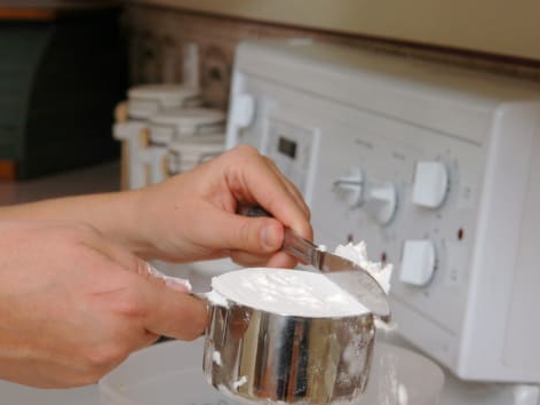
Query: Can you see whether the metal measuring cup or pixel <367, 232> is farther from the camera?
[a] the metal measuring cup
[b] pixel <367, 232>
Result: [b]
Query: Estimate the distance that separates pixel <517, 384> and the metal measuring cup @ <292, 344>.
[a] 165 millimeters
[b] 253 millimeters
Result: [b]
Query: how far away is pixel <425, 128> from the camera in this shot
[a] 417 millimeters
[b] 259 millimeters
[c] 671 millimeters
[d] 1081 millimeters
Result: [d]
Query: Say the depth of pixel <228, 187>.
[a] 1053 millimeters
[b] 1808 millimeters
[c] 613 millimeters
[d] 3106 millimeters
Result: [a]
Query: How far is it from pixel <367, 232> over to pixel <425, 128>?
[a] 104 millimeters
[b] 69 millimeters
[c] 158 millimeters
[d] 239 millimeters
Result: [a]
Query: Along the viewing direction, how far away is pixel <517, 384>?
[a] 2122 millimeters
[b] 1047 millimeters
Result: [b]
